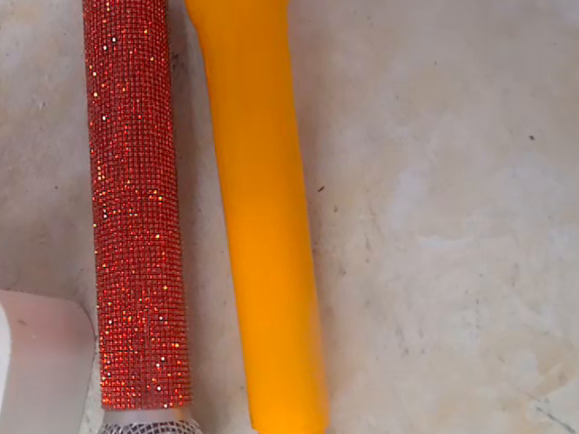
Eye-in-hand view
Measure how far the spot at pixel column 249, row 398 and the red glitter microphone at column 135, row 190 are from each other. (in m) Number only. 0.10
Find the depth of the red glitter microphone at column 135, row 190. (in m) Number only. 0.25
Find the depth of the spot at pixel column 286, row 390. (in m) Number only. 0.23
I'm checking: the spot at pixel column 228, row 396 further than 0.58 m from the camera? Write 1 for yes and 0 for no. 0
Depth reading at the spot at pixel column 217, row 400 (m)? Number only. 0.26
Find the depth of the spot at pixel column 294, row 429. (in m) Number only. 0.23
